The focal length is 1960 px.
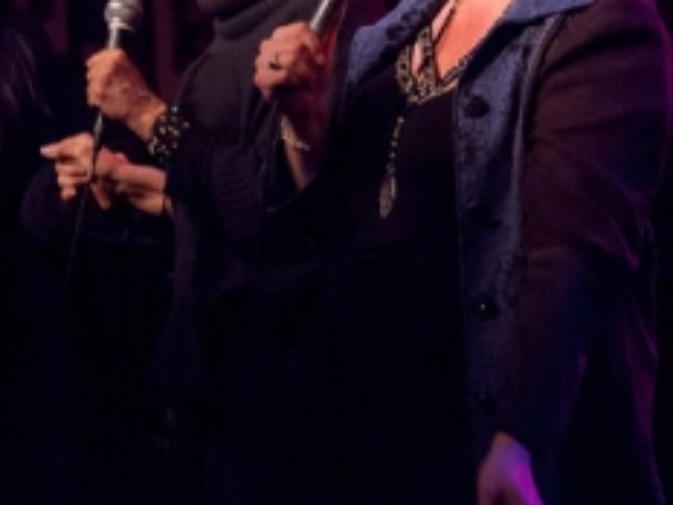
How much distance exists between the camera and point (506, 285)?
93.8 inches

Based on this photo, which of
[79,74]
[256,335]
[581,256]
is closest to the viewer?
[581,256]

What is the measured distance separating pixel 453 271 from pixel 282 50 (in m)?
0.37

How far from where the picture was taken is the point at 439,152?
2.48 meters

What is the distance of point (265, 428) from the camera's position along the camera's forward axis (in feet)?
8.76

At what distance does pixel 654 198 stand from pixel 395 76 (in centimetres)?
41

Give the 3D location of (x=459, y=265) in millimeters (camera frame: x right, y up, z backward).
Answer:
(155, -16, -2454)

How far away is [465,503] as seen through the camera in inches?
95.2

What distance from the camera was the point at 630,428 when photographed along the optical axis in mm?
2429

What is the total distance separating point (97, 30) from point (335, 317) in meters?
4.88

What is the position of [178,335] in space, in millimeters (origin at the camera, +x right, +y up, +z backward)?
(-238, -124, -2983)

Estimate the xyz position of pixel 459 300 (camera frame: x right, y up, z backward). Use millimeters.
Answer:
(155, -60, -2453)

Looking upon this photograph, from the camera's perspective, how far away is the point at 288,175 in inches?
107

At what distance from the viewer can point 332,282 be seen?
2.57m

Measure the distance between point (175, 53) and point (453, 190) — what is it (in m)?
4.55

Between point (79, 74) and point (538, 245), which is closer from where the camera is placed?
point (538, 245)

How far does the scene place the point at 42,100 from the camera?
12.0 feet

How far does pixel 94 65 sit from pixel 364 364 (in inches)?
42.0

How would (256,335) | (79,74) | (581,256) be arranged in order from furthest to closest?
(79,74) → (256,335) → (581,256)

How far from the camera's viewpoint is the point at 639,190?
2.41 m

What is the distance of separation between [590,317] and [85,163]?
128 cm

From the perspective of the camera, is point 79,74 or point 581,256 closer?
point 581,256
